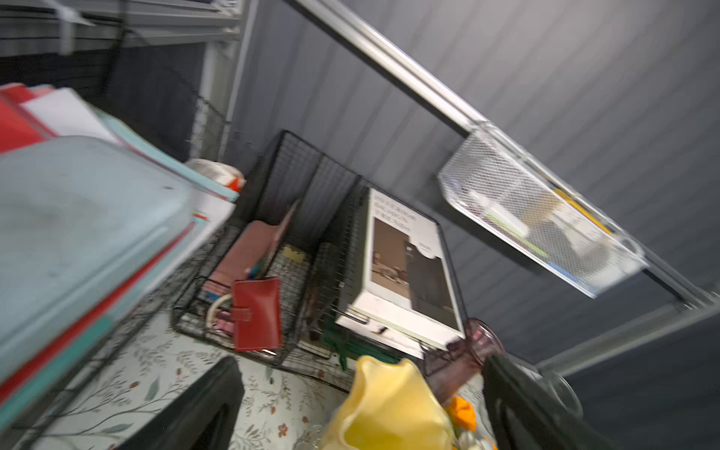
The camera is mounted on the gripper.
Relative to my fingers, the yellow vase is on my right.
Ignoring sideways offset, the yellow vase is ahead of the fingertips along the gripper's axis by 13.1 centimetres.
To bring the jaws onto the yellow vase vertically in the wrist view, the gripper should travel 27.7 centimetres down.
